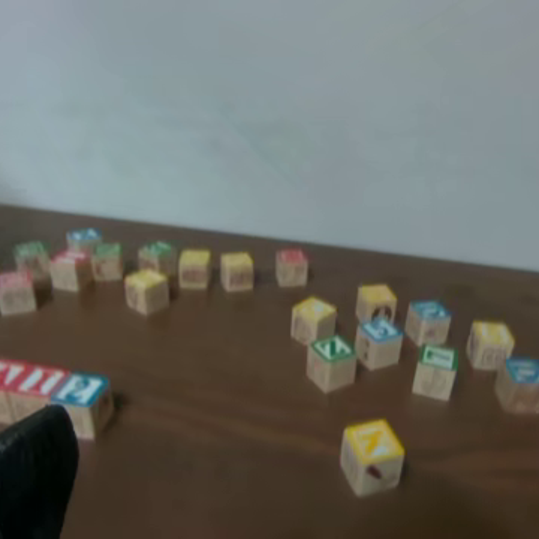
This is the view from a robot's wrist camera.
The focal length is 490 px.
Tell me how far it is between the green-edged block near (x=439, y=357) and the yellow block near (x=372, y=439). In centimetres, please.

around 11.1 cm

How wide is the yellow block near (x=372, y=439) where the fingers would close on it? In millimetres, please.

around 30 mm

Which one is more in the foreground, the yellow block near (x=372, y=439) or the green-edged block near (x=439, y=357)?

the yellow block

